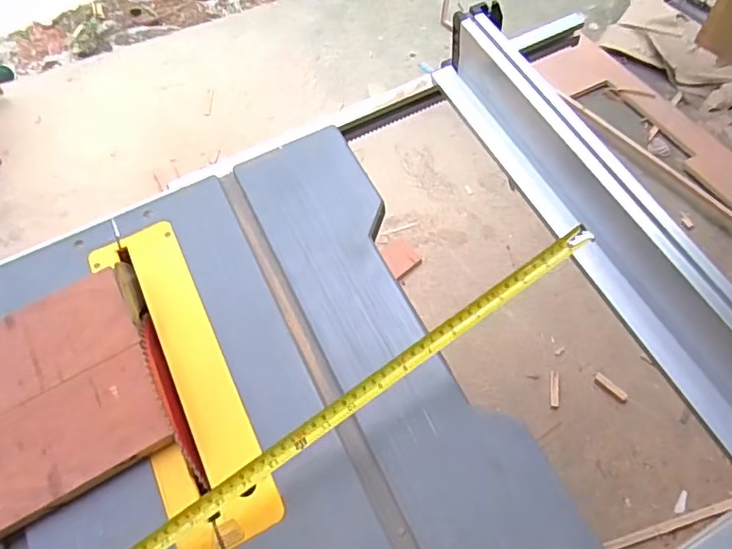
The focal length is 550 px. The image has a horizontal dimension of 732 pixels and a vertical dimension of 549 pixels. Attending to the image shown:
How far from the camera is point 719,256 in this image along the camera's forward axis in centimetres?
139.5

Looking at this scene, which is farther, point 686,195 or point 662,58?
point 662,58

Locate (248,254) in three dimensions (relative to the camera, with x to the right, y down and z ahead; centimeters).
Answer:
(-12.6, -2.2, 61.0)

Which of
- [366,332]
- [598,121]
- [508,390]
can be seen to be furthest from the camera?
[598,121]

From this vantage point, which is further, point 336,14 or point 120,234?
point 336,14

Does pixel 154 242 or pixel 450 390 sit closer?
pixel 450 390

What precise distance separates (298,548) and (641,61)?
1.698m

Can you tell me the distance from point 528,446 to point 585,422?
89.9cm

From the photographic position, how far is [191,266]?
1.988ft

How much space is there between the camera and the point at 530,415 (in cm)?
130.1

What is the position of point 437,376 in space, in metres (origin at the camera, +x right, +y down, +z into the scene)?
(0.071, 0.099, 0.528)

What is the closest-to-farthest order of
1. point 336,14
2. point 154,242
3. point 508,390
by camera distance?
point 154,242 → point 508,390 → point 336,14

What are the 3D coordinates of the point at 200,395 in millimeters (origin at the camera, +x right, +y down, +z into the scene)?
(-159, 117, 549)

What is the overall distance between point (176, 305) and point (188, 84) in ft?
4.694

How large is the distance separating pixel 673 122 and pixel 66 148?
5.824 ft

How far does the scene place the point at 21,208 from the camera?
158.1 centimetres

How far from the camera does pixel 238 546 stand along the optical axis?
19.15 inches

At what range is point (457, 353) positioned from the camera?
51.42 inches

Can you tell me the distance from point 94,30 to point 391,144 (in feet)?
3.822

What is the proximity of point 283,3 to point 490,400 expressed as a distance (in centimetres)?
151.7

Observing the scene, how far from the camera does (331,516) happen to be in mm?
492

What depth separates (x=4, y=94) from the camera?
5.676ft

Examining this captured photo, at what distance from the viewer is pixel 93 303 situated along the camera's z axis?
1.881 ft
